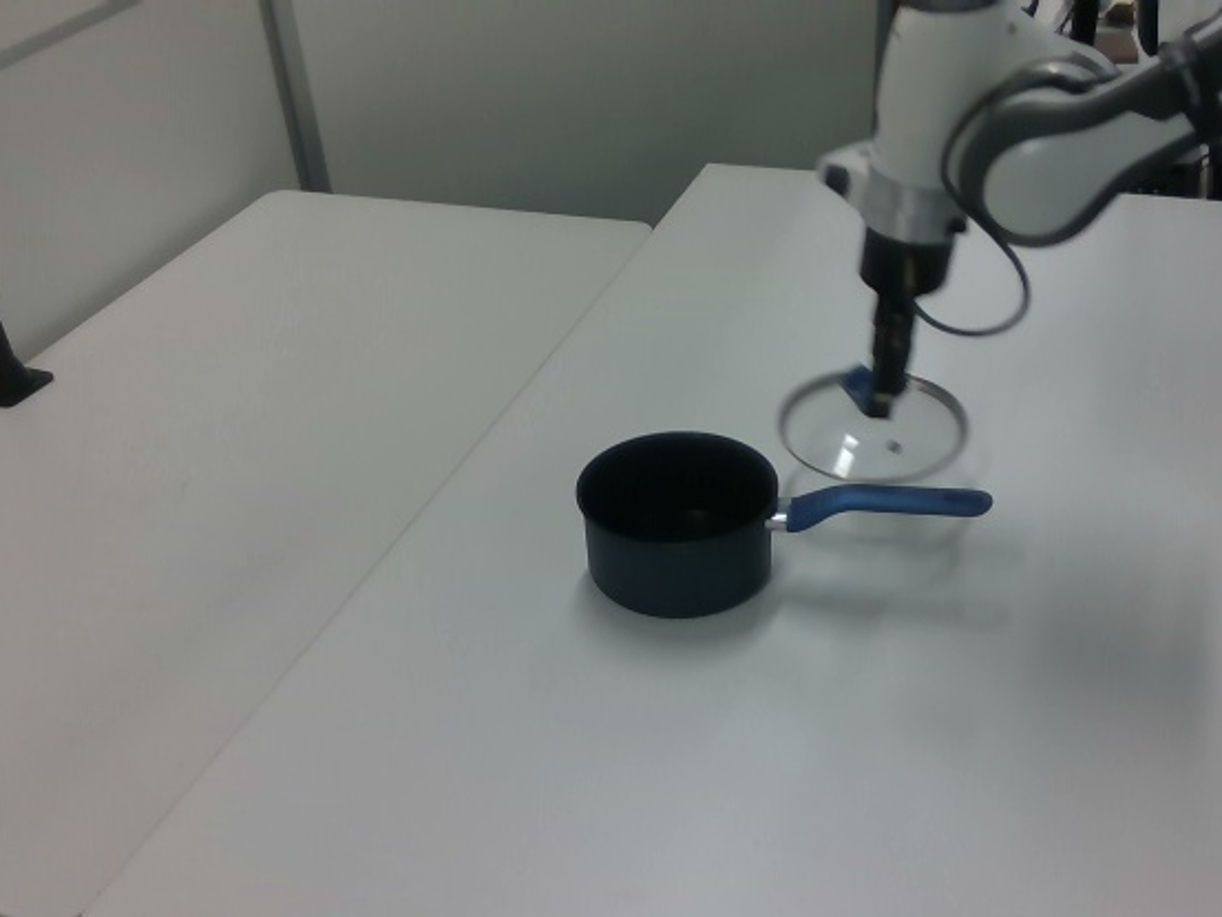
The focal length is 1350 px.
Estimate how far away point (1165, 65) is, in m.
0.848
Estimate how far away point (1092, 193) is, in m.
0.895
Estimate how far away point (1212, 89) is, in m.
0.842
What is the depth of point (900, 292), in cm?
108.8
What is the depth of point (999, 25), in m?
0.944
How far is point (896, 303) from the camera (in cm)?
109.6
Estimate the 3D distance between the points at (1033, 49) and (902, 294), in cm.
21.2
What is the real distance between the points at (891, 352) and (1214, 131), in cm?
30.4
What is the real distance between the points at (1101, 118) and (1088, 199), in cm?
5.4
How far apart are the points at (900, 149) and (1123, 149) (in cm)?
18.3
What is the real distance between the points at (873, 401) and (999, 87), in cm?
29.0
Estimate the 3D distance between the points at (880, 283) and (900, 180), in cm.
9.7
